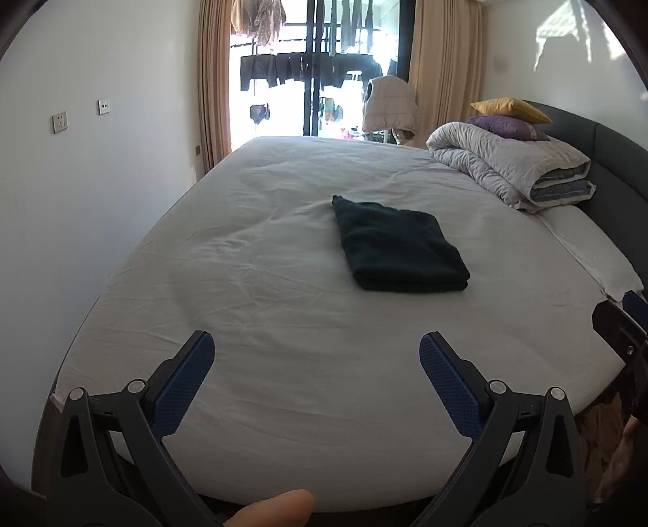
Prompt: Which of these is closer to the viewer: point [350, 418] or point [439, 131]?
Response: point [350, 418]

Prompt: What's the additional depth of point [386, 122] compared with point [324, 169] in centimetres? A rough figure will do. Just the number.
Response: 113

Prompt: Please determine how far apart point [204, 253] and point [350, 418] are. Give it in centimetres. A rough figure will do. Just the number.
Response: 42

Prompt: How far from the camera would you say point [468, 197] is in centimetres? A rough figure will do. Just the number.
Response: 92

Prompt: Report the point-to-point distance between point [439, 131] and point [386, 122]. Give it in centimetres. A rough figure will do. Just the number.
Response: 91

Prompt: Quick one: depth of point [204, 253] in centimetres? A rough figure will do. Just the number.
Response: 49

